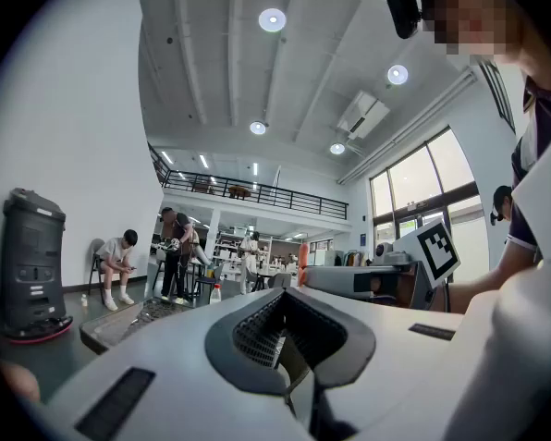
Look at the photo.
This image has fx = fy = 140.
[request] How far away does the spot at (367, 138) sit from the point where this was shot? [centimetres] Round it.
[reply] 379
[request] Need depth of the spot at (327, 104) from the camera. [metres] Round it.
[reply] 3.41
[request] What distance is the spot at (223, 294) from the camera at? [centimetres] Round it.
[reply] 269
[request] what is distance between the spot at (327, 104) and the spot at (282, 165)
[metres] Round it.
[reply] 2.76
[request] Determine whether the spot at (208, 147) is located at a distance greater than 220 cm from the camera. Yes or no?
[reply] yes
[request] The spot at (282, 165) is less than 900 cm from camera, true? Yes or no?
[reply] yes
